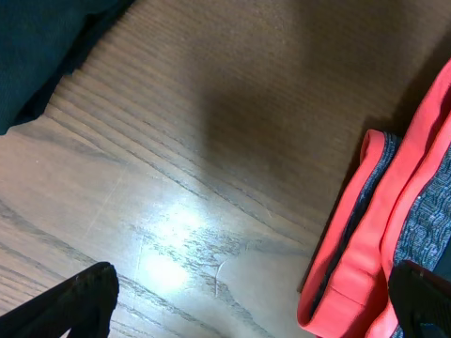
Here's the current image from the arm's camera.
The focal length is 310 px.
Prompt: How far is the fingertip position from the black fabric @ 23,40? I need it in mm. Tell me briefly.
Response: Something like 152mm.

